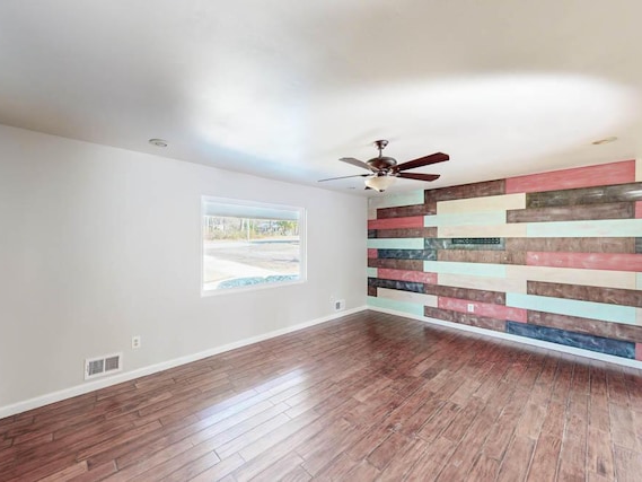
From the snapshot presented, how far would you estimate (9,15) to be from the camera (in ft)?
4.10

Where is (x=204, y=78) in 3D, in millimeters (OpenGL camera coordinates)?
(-693, 974, -1708)

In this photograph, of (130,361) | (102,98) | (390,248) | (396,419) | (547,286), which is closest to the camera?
(102,98)

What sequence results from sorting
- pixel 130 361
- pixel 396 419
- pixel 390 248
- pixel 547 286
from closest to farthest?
pixel 396 419
pixel 130 361
pixel 547 286
pixel 390 248

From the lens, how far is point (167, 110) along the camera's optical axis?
2.14 meters

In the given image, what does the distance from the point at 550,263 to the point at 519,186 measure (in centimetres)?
117

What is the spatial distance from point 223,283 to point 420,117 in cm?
314

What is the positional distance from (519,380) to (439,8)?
347 centimetres

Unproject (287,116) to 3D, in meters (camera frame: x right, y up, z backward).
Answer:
(-0.26, 0.97, -2.22)

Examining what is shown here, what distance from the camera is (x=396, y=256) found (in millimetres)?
5584

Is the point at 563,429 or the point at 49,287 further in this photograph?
the point at 49,287

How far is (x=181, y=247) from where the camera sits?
3.47m

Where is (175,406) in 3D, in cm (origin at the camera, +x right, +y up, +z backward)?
(-131, -150, -257)

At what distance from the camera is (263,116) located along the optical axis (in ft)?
7.28

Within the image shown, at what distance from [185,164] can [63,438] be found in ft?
9.09

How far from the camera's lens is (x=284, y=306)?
457cm

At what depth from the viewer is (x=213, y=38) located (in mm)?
1364

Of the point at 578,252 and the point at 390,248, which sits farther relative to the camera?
the point at 390,248

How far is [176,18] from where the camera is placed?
124cm

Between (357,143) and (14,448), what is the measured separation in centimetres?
363

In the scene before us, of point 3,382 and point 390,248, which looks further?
point 390,248

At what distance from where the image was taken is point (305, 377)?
3076 mm

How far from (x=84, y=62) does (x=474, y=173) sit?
419cm
